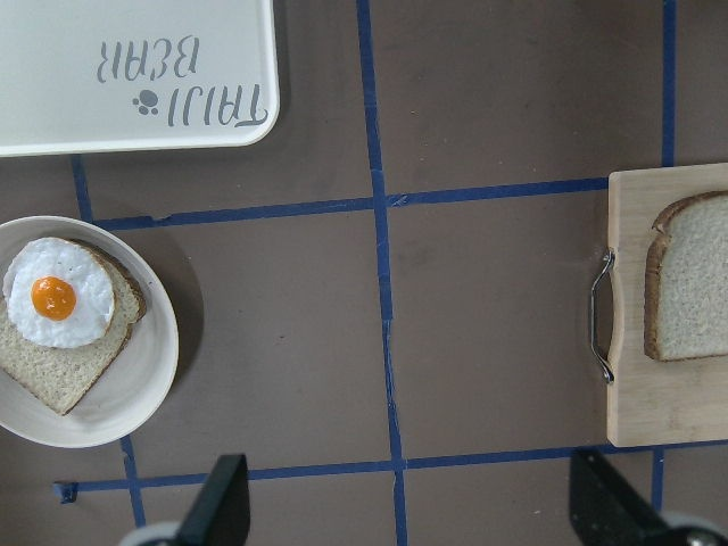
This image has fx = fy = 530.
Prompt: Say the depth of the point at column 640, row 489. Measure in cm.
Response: 48.5

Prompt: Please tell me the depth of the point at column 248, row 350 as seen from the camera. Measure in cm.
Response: 46.3

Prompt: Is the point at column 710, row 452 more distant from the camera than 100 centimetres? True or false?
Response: False

